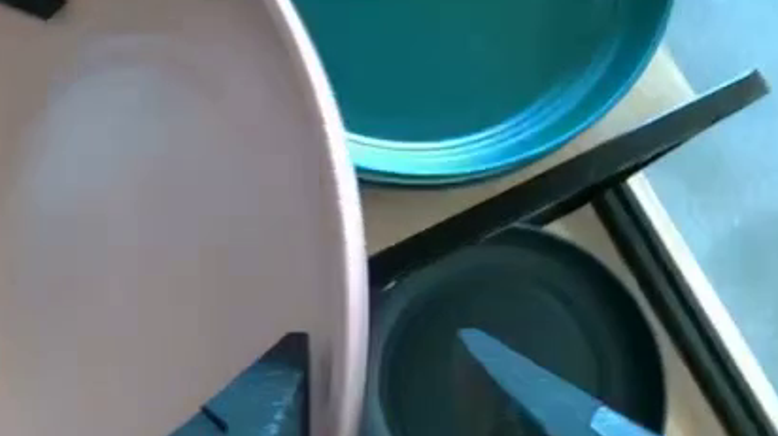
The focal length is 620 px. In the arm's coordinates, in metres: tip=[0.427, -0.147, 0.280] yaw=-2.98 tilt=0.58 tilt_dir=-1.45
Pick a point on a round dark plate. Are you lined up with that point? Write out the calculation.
Round dark plate: at (522, 287)
Going straight down, the gripper lands at: (337, 380)
Gap right in the picture ≈ 0.120 m
Gap up in the picture ≈ 0.058 m
Picture right, in the arm's axes = (cos(yaw), sin(yaw)) = (cos(-2.98), sin(-2.98)) = (-0.987, -0.161)
Picture up, in the arm's axes = (-sin(yaw), cos(yaw)) = (0.161, -0.987)
Move = gap right × picture right + gap up × picture up = 0.120 × (-0.987, -0.161) + 0.058 × (0.161, -0.987) = (-0.109, -0.077) m
New position = tip + move = (0.427, -0.147) + (-0.109, -0.077) = (0.318, -0.224) m
Distance to move = √((-0.109)² + (-0.077)²) = 0.133 m
Lined up (within 0.02 m)? 0.133 ≥ 0.02, so no
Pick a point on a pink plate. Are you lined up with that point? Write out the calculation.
Pink plate: at (112, 216)
Going straight down, the gripper lands at: (337, 380)
Gap right in the picture ≈ -0.065 m
Gap up in the picture ≈ 0.037 m
Picture right, in the arm's axes = (cos(yaw), sin(yaw)) = (cos(-2.98), sin(-2.98)) = (-0.987, -0.161)
Picture up, in the arm's axes = (-sin(yaw), cos(yaw)) = (0.161, -0.987)
Move = gap right × picture right + gap up × picture up = -0.065 × (-0.987, -0.161) + 0.037 × (0.161, -0.987) = (0.070, -0.026) m
New position = tip + move = (0.427, -0.147) + (0.070, -0.026) = (0.497, -0.173) m
Distance to move = √(0.070² + (-0.026)²) = 0.075 m
Lined up (within 0.02 m)? 0.075 ≥ 0.02, so no
